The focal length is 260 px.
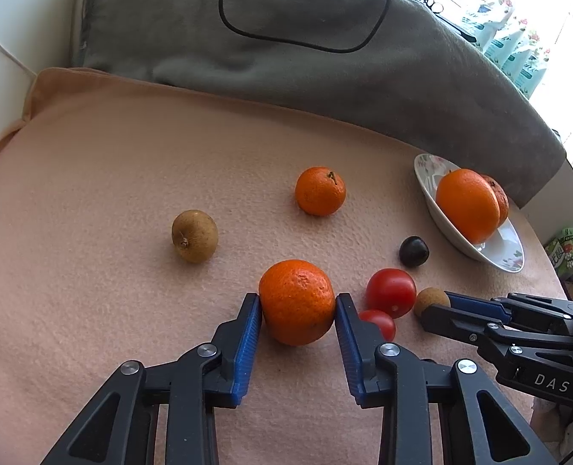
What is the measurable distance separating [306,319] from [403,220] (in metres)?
0.163

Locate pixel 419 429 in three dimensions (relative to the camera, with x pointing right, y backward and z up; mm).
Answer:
(30, -42, -46)

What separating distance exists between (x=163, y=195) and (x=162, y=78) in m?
0.174

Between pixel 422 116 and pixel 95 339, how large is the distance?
368 millimetres

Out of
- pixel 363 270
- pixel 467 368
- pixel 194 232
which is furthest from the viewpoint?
pixel 363 270

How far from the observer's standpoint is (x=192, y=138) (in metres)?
0.209

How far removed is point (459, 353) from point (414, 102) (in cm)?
26.5

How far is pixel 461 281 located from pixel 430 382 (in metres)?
0.175

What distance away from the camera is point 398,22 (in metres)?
0.191

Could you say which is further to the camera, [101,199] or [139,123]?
[139,123]

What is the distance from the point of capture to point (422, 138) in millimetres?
303

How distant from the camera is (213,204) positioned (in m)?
0.171

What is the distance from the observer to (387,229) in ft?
0.685

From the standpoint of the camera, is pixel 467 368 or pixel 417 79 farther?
pixel 417 79

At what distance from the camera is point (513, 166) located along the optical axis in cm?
32.7

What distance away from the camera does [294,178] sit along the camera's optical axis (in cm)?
21.3

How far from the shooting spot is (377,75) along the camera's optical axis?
22.7cm

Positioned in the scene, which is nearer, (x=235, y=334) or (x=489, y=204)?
(x=235, y=334)

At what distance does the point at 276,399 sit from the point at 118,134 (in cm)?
23.2

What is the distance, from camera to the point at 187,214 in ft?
0.431

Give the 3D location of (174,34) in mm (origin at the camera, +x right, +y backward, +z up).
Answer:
(-124, -203, 212)

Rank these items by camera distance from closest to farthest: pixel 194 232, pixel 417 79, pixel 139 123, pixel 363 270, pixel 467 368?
pixel 467 368 → pixel 194 232 → pixel 363 270 → pixel 139 123 → pixel 417 79

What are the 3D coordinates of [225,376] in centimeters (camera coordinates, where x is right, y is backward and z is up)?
(-1.9, -7.0, -4.4)
